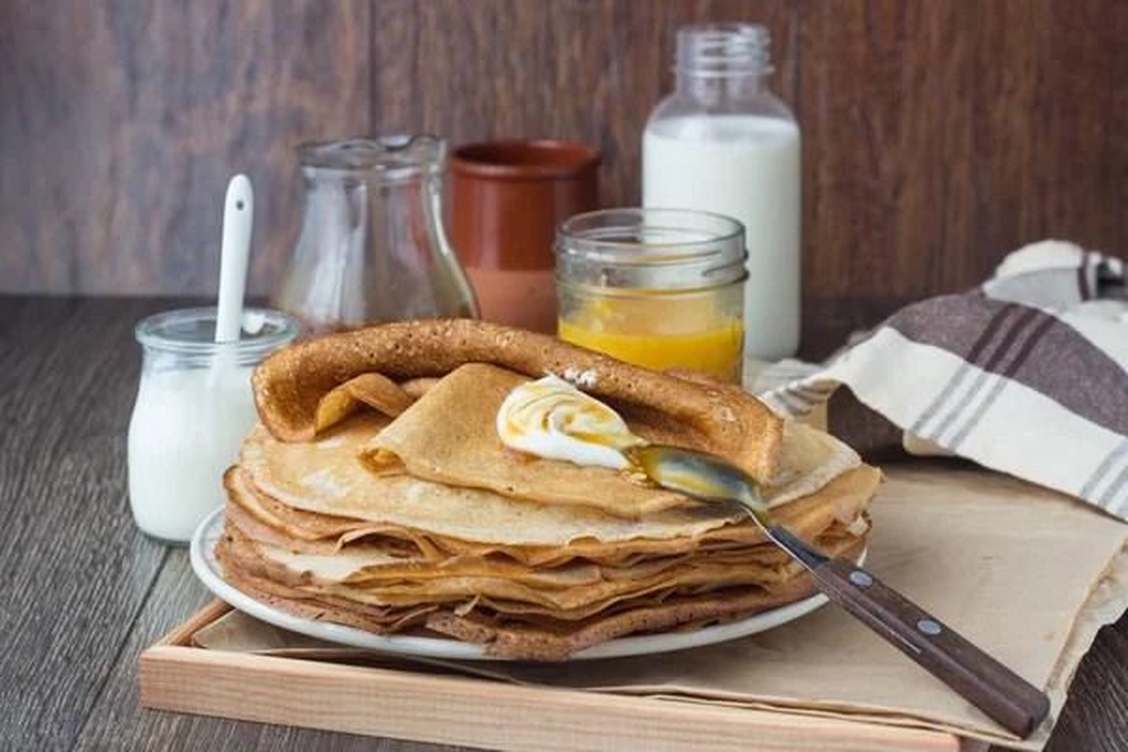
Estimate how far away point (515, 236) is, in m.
1.256
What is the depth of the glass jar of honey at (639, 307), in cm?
109.8
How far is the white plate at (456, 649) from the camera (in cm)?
88.8
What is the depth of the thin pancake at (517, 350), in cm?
96.9
